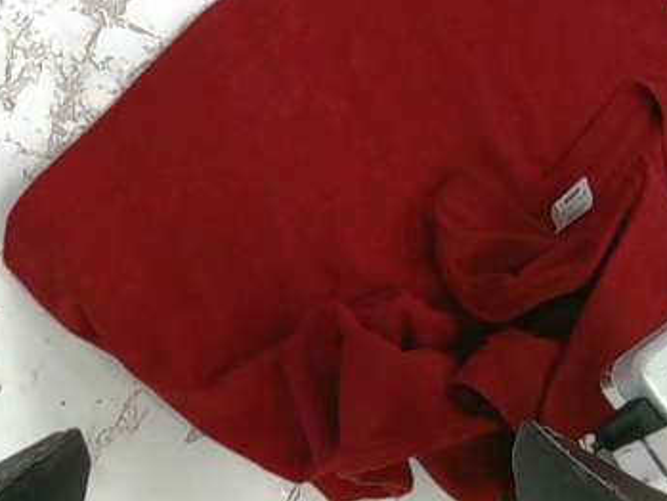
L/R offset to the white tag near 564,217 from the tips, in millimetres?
right 134
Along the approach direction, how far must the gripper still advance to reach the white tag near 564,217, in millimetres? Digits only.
214
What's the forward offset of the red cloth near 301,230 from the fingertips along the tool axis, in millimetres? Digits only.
185
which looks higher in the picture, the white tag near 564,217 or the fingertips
the white tag near 564,217
